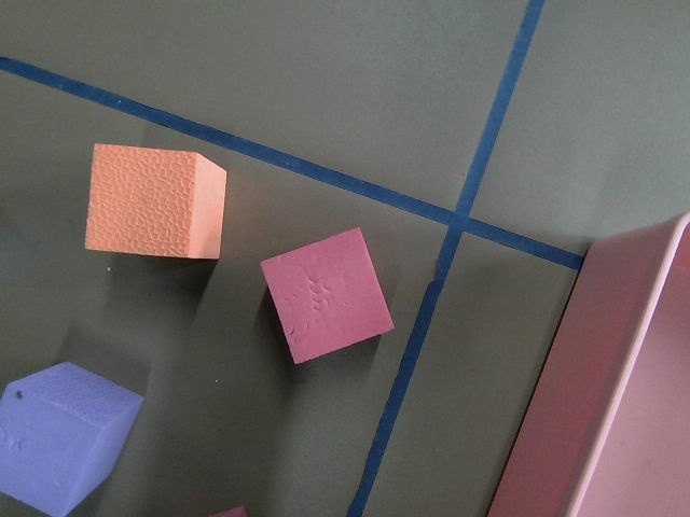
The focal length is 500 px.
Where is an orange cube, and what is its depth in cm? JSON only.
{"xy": [156, 199], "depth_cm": 28.0}
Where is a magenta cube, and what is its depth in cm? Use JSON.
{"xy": [325, 288], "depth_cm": 28.1}
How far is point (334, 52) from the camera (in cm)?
33.7
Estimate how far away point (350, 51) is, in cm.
33.7
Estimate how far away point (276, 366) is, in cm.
33.9
